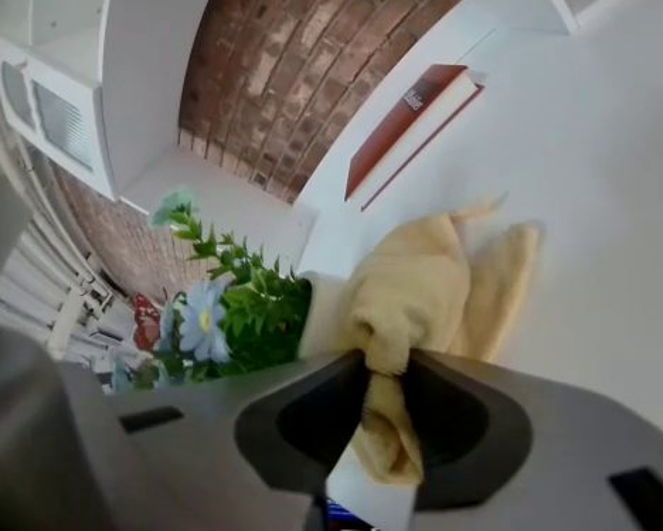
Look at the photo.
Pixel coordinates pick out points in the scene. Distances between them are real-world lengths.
the spot at column 524, row 255–the spot at column 480, row 317 distance: 0.051m
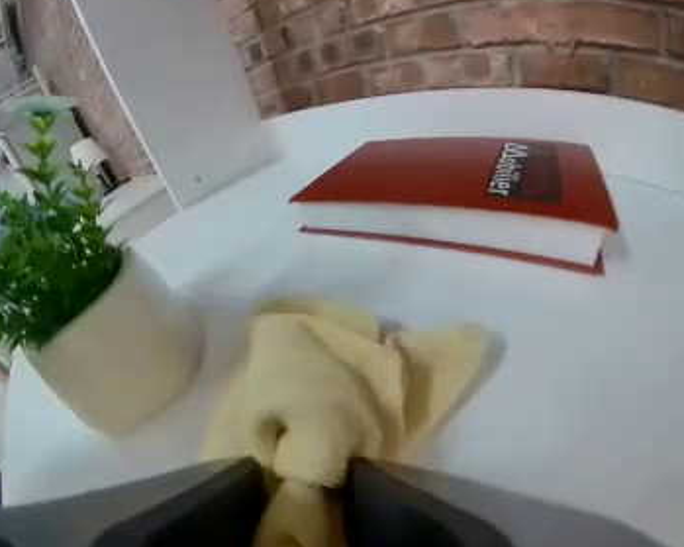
the spot at column 310, row 251–the spot at column 551, row 440 distance: 0.220m
